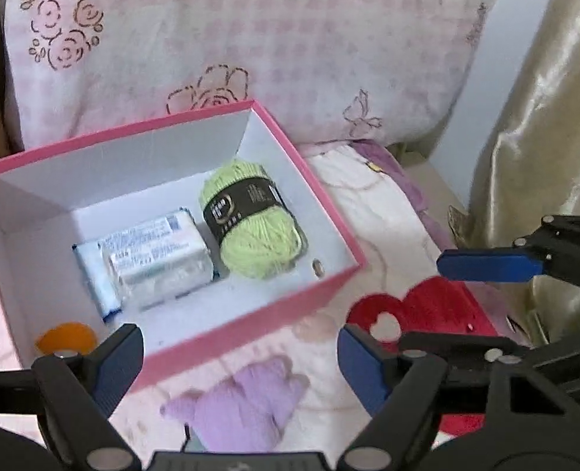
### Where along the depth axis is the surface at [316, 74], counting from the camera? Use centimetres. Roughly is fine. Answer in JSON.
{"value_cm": 48}

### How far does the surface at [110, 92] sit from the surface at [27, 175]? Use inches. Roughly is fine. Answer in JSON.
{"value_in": 4}

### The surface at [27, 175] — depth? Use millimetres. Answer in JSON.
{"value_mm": 342}

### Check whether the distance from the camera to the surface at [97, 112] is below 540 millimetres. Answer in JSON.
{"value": true}

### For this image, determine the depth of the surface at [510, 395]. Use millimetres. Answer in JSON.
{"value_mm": 82}

